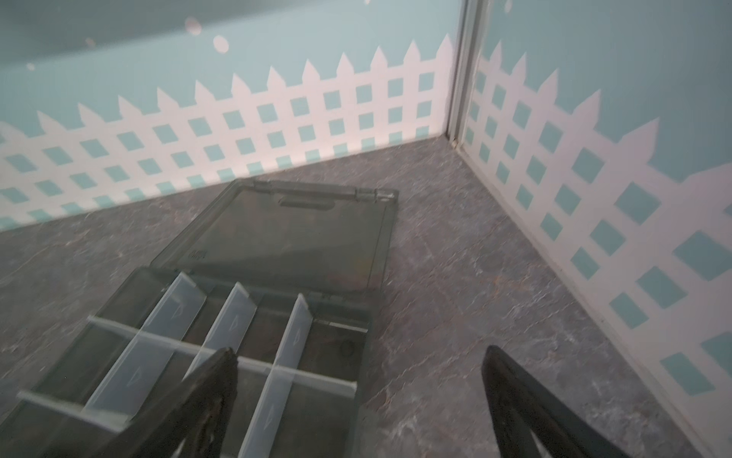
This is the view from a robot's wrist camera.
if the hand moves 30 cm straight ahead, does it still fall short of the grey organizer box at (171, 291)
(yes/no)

No

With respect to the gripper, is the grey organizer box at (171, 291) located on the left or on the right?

left

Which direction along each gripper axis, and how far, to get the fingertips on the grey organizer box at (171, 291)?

Left by 20.8 cm; down by 10.1 cm; forward by 15.5 cm

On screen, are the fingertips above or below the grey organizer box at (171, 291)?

Below

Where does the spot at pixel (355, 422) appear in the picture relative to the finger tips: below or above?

Below

